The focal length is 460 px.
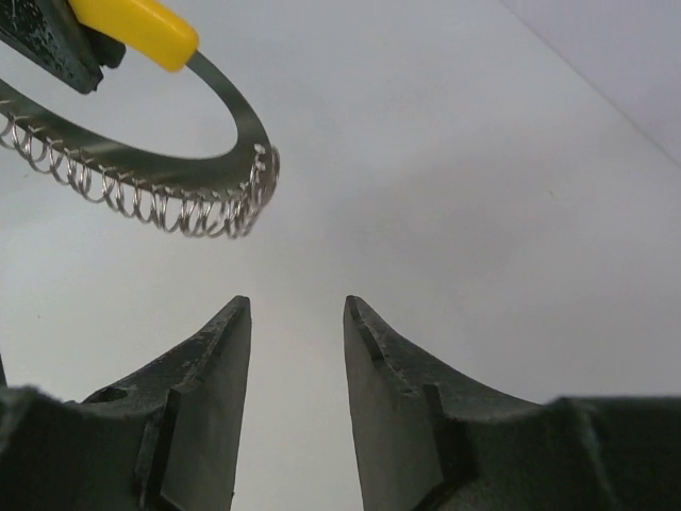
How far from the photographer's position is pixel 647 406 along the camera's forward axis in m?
0.036

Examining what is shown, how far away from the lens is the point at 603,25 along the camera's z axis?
1.849 ft

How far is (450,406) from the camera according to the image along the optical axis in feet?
0.235

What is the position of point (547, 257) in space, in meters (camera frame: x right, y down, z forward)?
(0.197, 0.002, 0.456)

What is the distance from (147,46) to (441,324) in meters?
0.329

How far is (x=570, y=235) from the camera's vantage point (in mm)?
475

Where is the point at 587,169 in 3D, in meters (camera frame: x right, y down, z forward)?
(0.271, -0.094, 0.526)

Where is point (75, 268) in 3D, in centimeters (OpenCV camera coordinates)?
(-22.1, 1.1, 36.2)

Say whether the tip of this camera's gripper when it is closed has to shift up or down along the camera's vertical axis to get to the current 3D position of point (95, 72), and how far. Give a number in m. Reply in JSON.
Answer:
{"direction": "up", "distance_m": 0.074}

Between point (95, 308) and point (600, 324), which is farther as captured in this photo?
point (600, 324)

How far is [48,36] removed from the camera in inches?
4.92

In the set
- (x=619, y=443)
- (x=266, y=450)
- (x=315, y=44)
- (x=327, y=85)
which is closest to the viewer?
(x=619, y=443)

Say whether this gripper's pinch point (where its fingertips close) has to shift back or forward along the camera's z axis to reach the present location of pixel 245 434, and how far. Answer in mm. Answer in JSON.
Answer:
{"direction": "forward", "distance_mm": 176}

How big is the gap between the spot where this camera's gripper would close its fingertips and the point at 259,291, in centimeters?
24.0

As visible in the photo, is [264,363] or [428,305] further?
[428,305]

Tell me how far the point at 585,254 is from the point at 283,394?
0.324 metres

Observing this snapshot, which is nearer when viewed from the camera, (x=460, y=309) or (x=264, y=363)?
(x=264, y=363)

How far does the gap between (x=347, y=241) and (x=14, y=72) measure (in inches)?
15.55

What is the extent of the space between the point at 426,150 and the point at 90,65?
405 mm

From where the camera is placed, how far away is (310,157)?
46.6 cm

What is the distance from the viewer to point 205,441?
0.253 ft

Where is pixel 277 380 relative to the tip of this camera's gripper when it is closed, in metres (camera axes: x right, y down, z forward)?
(-0.034, 0.079, 0.199)

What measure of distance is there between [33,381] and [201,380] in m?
0.316

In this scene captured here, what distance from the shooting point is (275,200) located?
0.431 meters

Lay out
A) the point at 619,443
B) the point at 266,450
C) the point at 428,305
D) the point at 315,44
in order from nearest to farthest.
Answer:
the point at 619,443 < the point at 266,450 < the point at 428,305 < the point at 315,44

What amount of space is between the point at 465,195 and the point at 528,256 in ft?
0.277

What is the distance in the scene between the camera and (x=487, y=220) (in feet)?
1.526
